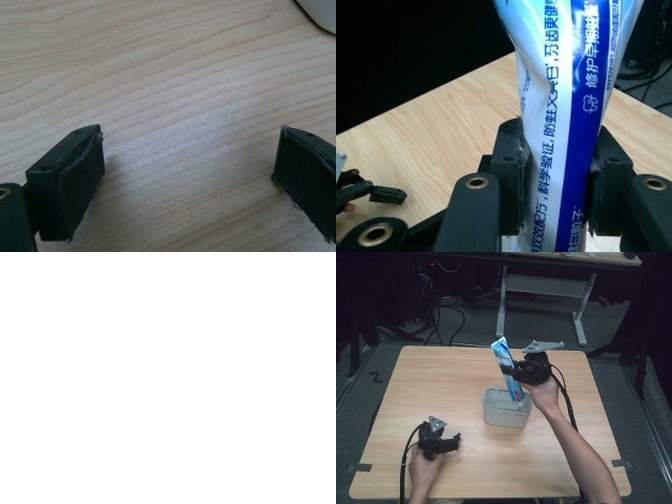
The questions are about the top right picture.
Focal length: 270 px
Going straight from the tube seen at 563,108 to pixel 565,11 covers 2.5 cm.
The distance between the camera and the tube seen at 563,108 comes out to 7.3 cm.
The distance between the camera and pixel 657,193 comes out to 6.4 cm.
